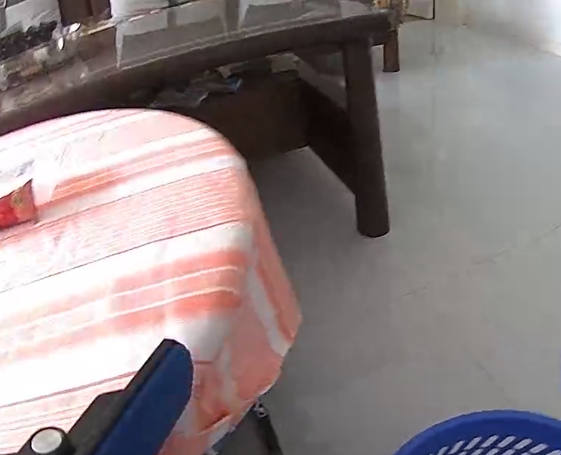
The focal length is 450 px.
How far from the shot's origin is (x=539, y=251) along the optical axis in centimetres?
87.0

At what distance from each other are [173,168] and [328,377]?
472 millimetres

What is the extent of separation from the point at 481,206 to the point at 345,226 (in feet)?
1.130

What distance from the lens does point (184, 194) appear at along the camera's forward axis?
0.362 m

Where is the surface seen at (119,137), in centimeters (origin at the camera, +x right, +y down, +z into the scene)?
(-19.2, -10.3, 50.2)

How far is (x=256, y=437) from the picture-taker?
63.5 centimetres

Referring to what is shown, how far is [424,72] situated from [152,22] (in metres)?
1.302

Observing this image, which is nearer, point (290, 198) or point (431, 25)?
point (290, 198)

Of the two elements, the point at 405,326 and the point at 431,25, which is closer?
the point at 405,326

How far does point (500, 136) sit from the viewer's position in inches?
51.64

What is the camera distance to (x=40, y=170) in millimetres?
474

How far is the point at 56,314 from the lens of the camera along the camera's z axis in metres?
0.269

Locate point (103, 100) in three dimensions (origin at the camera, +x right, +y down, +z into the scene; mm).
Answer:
(-291, -197, 667)

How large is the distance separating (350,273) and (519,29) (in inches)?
87.24

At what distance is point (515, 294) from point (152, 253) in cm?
73.4

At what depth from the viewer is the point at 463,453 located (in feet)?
1.303

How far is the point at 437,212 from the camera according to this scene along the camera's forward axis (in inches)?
40.91

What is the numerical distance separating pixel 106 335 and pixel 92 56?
0.781 metres

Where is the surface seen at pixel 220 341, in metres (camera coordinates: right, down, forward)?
(-0.035, 0.063, 0.247)

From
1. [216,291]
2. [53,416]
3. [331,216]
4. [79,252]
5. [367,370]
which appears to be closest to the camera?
[53,416]

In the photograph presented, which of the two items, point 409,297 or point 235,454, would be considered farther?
point 409,297

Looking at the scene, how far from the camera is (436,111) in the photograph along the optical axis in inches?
59.82

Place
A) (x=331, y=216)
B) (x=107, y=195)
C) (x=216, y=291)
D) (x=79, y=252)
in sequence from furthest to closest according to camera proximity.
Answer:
(x=331, y=216)
(x=107, y=195)
(x=79, y=252)
(x=216, y=291)
